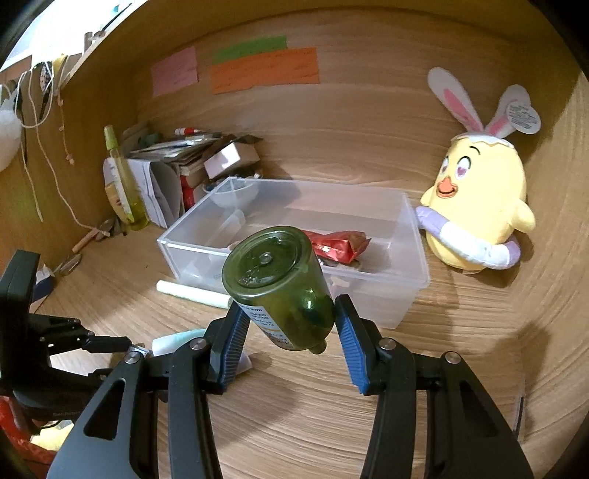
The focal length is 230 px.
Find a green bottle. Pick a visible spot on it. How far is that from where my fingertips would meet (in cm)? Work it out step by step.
Where the fingertips would meet: at (292, 307), depth ≈ 12.9 cm
Green bottle: at (280, 291), depth ≈ 7.8 cm
Forward = object depth - fingertip depth = 7.8 - 12.9 = -5.1 cm
Right of the fingertips ≈ -0.5 cm
Down from the fingertips ≈ -2.0 cm
Distance = √(forward² + right² + down²) = √((-5.1)² + (-0.5)² + (-2.0)²) = 5.5 cm
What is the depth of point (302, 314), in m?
0.088
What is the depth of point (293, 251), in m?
0.089
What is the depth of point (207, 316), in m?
0.227
